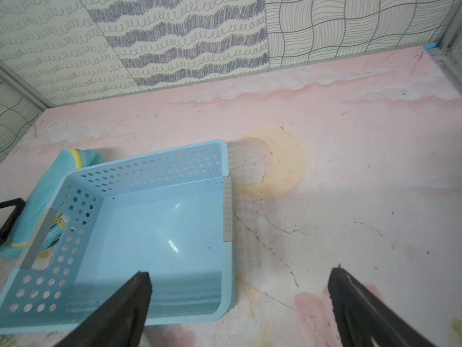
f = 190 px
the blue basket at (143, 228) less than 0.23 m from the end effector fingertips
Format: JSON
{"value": false}
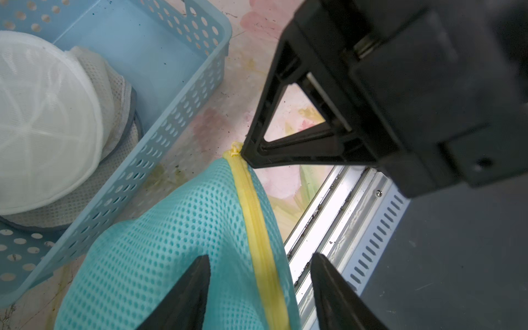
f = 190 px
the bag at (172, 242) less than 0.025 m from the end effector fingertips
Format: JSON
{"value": false}
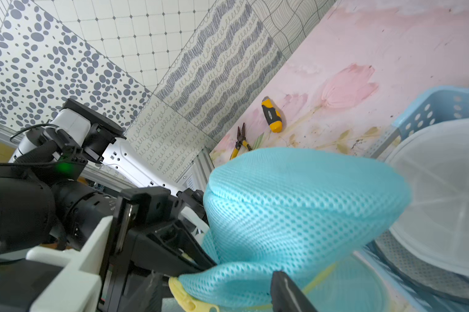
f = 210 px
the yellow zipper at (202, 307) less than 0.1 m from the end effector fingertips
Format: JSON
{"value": true}
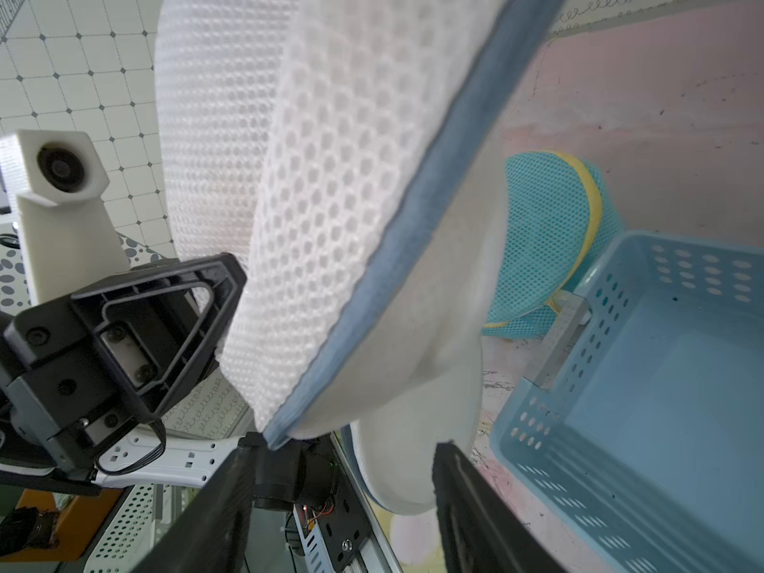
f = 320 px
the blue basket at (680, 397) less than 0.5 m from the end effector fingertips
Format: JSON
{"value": true}
